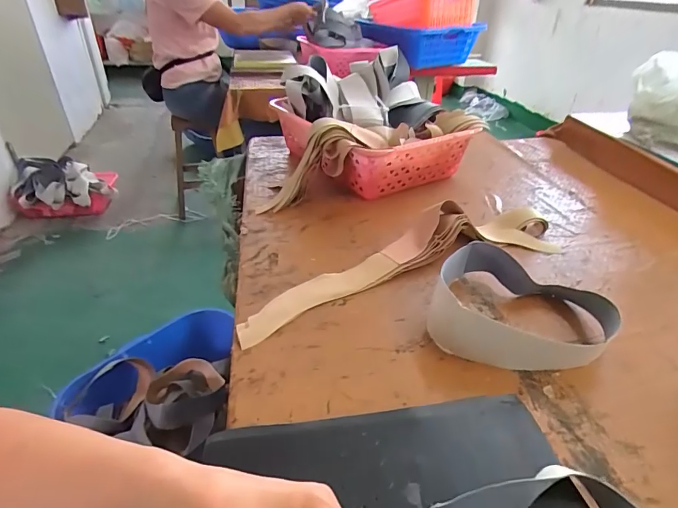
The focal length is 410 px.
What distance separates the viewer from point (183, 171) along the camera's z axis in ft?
6.634

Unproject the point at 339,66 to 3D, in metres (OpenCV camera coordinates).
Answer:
(0.003, -0.739, 1.615)

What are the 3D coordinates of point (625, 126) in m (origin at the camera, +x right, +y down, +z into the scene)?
(0.745, -0.332, 1.052)

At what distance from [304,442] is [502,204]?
0.628m

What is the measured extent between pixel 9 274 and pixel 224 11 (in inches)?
49.93

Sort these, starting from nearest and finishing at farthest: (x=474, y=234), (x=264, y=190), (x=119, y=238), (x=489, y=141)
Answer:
1. (x=474, y=234)
2. (x=264, y=190)
3. (x=489, y=141)
4. (x=119, y=238)

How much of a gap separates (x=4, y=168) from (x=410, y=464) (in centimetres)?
206.7

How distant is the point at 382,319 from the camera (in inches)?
21.13

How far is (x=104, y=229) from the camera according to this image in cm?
191.4

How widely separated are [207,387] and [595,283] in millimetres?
935

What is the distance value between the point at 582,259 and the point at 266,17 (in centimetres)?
130.4

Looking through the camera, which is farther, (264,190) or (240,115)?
(240,115)

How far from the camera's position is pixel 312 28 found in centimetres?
157.5

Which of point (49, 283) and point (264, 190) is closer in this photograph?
point (264, 190)

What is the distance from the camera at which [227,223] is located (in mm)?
792

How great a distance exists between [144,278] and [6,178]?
28.95 inches

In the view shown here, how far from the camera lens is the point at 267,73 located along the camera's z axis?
1574mm

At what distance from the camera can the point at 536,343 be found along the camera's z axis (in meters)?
0.444

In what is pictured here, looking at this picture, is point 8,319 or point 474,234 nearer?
point 474,234

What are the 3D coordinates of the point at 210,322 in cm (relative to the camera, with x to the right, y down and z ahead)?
(-38.3, 20.3, 123.5)

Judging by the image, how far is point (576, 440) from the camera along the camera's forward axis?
401 millimetres

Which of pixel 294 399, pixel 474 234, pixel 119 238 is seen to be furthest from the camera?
pixel 119 238

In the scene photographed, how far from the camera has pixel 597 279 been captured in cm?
61.3
